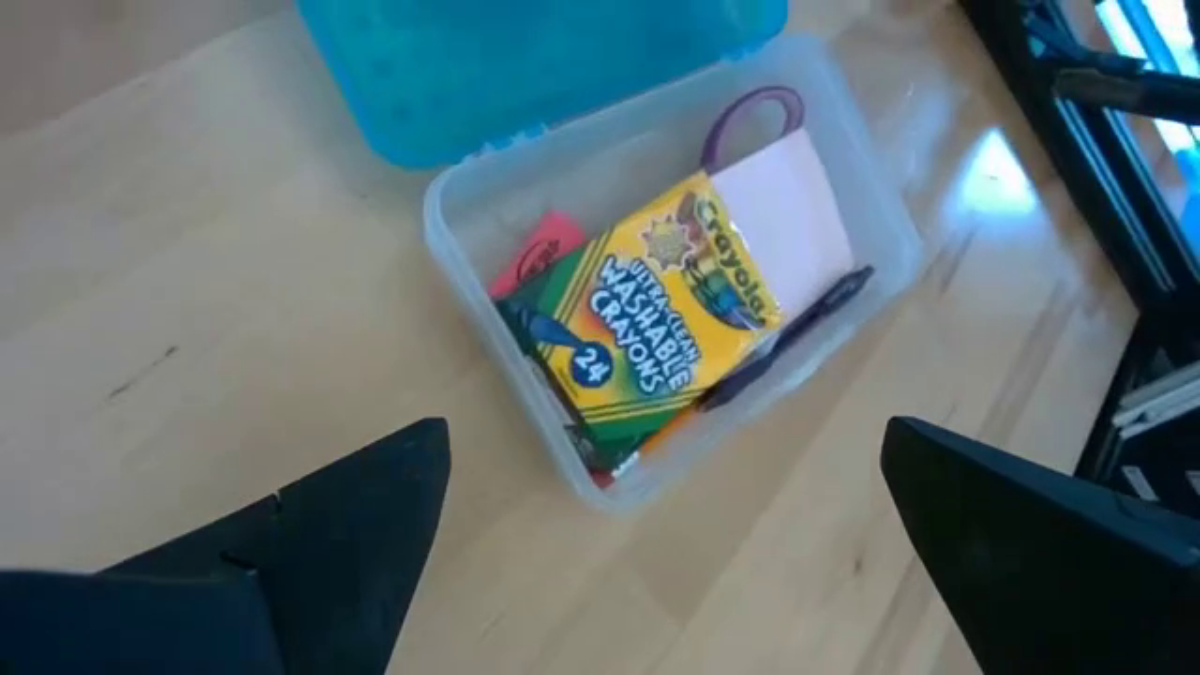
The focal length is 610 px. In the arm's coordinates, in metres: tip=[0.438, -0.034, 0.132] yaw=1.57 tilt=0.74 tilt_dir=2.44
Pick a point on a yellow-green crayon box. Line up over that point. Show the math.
Yellow-green crayon box: at (647, 312)
Going straight down, the gripper lands at: (453, 456)
Error right in the image ≈ 0.056 m
Error up in the image ≈ 0.051 m
Image right, in the arm's axes = (cos(yaw), sin(yaw)) = (cos(1.57), sin(1.57)) = (0.001, 1.000)
Image up, in the arm's axes = (-sin(yaw), cos(yaw)) = (-1.000, 0.001)
Move = error right × image right + error up × image up = 0.056 × (0.001, 1.000) + 0.051 × (-1.000, 0.001) = (-0.051, 0.056) m
Goal = tip + move = (0.438, -0.034) + (-0.051, 0.056) = (0.387, 0.022) m
Length of the move = √((-0.051)² + 0.056²) = 0.076 m
Lined up already (within 0.02 m)? 0.076 ≥ 0.02, so no
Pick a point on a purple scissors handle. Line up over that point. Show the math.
Purple scissors handle: at (780, 94)
Going straight down, the gripper lands at: (453, 456)
Error right in the image ≈ 0.147 m
Error up in the image ≈ 0.176 m
Image right, in the arm's axes = (cos(yaw), sin(yaw)) = (cos(1.57), sin(1.57)) = (0.001, 1.000)
Image up, in the arm's axes = (-sin(yaw), cos(yaw)) = (-1.000, 0.001)
Move = error right × image right + error up × image up = 0.147 × (0.001, 1.000) + 0.176 × (-1.000, 0.001) = (-0.176, 0.147) m
Goal = tip + move = (0.438, -0.034) + (-0.176, 0.147) = (0.262, 0.113) m
Length of the move = √((-0.176)² + 0.147²) = 0.229 m
Lined up already (within 0.02 m)? 0.229 ≥ 0.02, so no
